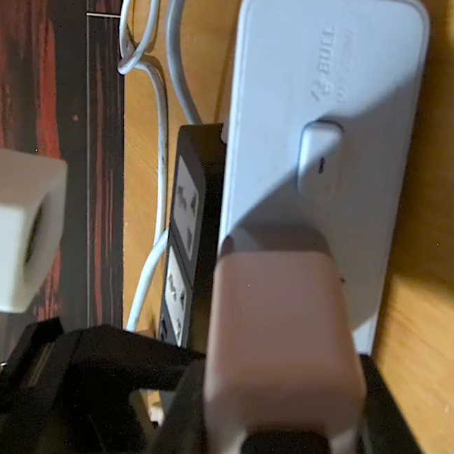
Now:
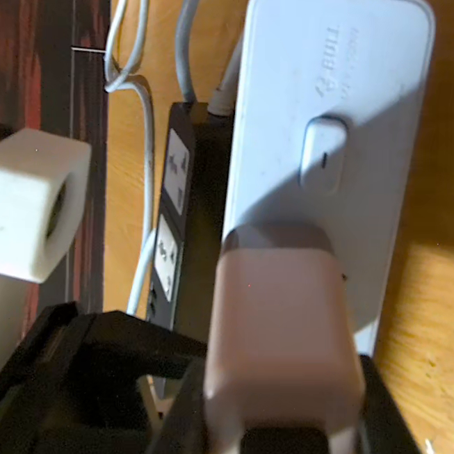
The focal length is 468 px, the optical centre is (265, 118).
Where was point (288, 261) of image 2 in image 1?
moved
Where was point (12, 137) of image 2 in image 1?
moved
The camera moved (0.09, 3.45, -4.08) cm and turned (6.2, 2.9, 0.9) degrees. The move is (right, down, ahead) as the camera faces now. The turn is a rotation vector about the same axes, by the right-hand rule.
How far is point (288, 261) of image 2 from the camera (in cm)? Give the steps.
Match in image 1: it moved, so can't triangulate
Estimated depth ~ 9.3 cm
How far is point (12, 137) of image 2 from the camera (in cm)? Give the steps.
Match in image 1: it moved, so can't triangulate
Estimated depth ~ 12.7 cm
